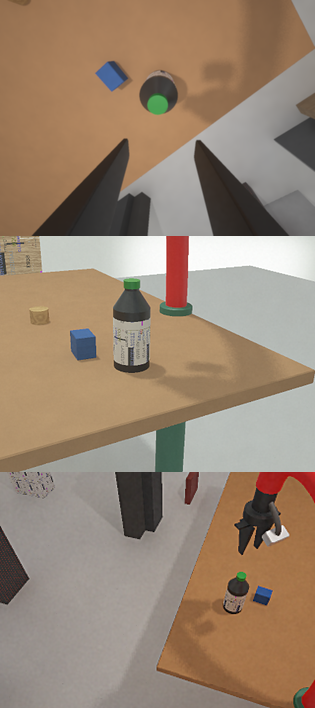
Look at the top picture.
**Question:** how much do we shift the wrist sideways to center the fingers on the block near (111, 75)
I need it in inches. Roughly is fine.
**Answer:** 4 in left

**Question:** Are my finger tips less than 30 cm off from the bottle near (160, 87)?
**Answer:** yep

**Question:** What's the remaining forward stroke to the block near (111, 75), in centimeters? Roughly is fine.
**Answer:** 23 cm

